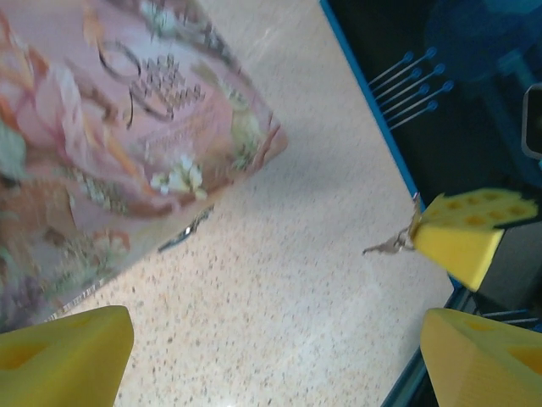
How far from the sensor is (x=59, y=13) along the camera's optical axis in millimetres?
196

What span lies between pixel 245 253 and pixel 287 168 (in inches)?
5.55

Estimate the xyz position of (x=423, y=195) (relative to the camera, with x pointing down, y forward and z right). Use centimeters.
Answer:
(-1.6, 70.1, 32.5)

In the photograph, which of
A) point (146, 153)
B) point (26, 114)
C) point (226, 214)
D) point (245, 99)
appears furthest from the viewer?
point (226, 214)

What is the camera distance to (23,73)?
170 mm

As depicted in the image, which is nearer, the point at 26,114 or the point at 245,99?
the point at 26,114

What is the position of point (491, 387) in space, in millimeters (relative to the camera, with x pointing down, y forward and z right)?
(37, 65, 44)

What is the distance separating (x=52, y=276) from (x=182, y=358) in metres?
0.14

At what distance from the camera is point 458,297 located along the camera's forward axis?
0.63m

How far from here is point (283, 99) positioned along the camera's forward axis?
0.47 m

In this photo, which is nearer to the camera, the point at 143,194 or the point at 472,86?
the point at 143,194

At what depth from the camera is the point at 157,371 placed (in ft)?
0.79

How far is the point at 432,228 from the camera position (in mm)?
176

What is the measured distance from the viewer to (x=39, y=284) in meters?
0.14

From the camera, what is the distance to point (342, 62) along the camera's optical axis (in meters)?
0.66

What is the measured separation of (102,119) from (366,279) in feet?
1.25

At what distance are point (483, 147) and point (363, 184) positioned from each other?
266mm
